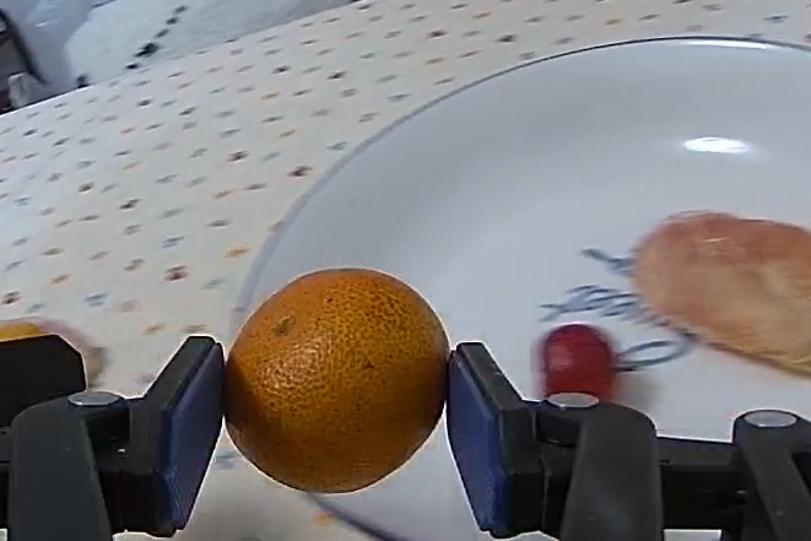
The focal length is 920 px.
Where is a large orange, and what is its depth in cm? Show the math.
Pixel: (338, 368)
Edge pixels: (329, 490), (342, 270)
Size in the image = sqrt((342 - 329)^2 + (490 - 270)^2) = 220 px
True size ≈ 3.3 cm
Distance from the camera = focal length * true size / size in the image = 920 * 3.3 / 220 = 13.8 cm
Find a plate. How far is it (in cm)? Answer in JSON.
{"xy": [514, 196], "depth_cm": 30.9}
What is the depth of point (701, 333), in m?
0.229
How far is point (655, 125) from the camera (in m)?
0.302
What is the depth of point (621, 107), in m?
0.309
